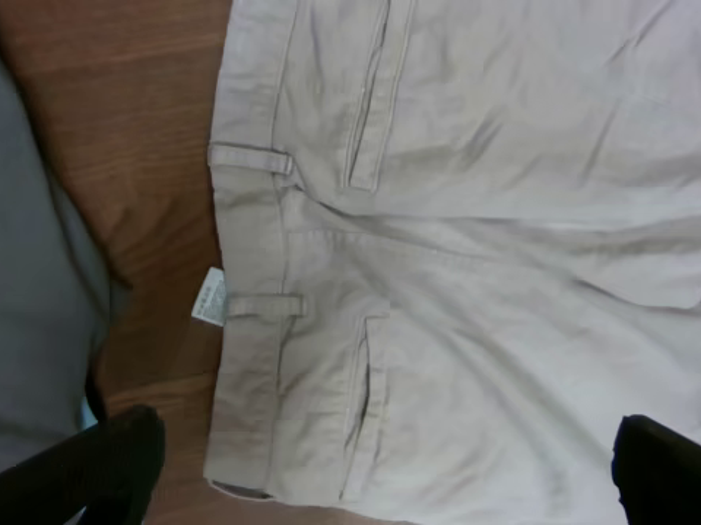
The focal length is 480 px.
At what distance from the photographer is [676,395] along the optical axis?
37.9 centimetres

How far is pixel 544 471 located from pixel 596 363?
0.10 m

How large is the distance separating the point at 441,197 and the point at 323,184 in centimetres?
8.5

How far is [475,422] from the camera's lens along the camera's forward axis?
0.37 meters

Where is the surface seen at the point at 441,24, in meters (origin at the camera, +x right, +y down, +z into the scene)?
(0.063, -0.166, 0.323)

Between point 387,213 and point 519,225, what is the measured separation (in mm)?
100

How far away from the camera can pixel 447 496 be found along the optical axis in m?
0.37

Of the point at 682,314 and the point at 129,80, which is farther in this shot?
the point at 682,314

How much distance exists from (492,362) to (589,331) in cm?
8.4

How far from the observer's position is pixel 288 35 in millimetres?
317

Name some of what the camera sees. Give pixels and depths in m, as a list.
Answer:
- white tag (208,296): 0.336 m

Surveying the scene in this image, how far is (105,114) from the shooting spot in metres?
0.32

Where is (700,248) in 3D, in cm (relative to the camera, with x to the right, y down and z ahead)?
(28.6, -1.1, 36.2)

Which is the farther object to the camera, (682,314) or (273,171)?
(682,314)

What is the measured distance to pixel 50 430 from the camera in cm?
30.6

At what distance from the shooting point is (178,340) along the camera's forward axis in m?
0.34

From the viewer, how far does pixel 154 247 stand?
1.079 feet
